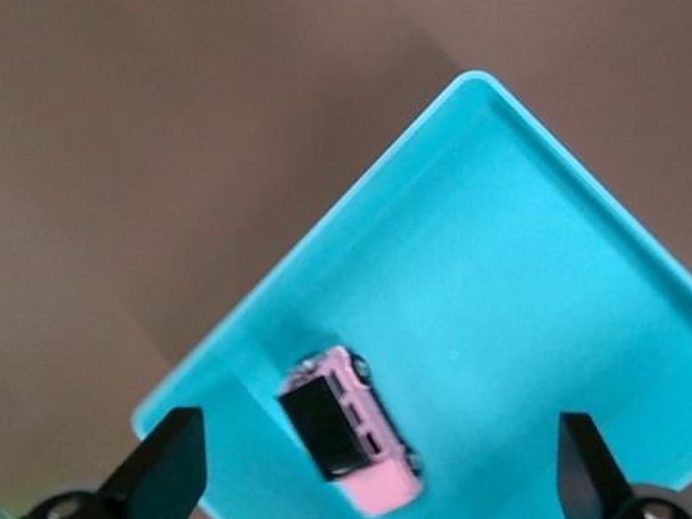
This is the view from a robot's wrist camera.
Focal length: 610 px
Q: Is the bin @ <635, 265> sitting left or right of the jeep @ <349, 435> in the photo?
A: right
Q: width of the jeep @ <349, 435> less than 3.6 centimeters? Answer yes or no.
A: no
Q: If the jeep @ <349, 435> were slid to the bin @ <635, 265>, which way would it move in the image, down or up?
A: up
